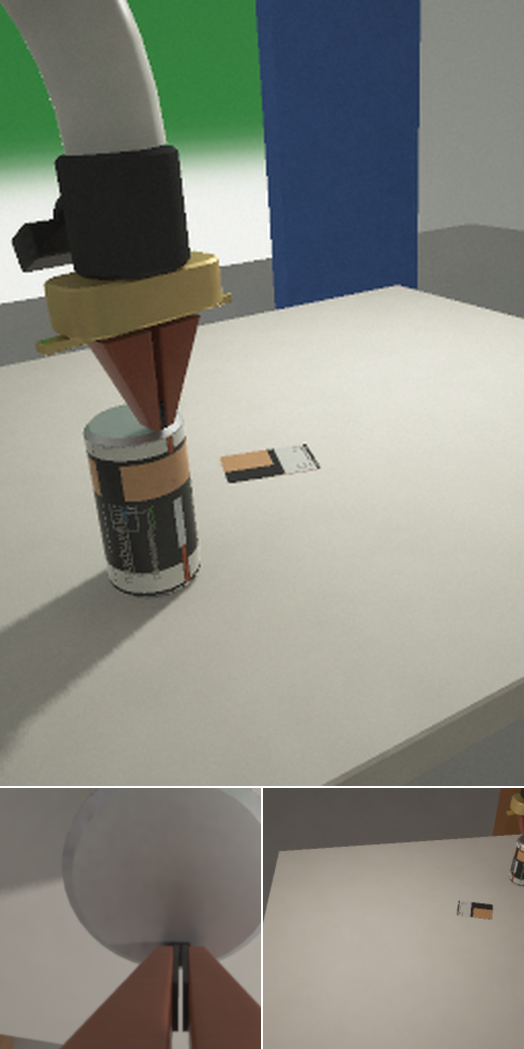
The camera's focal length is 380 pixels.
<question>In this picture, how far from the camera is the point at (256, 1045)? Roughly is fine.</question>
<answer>7 centimeters.</answer>
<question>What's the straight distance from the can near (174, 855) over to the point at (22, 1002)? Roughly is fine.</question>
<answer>23 centimeters.</answer>
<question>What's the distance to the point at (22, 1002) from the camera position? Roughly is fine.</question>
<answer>30 centimeters.</answer>
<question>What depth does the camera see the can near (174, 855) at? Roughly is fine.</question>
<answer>10 centimeters.</answer>
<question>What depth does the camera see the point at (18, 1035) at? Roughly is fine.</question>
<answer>32 centimeters.</answer>
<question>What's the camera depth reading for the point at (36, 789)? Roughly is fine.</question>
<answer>22 centimeters.</answer>
